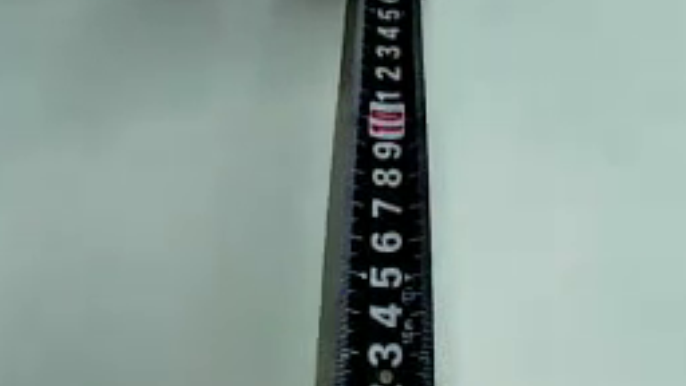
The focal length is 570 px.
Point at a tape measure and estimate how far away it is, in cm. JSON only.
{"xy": [387, 365], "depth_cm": 12.2}
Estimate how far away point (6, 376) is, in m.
0.12
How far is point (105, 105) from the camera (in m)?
0.17
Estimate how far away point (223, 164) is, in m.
0.16
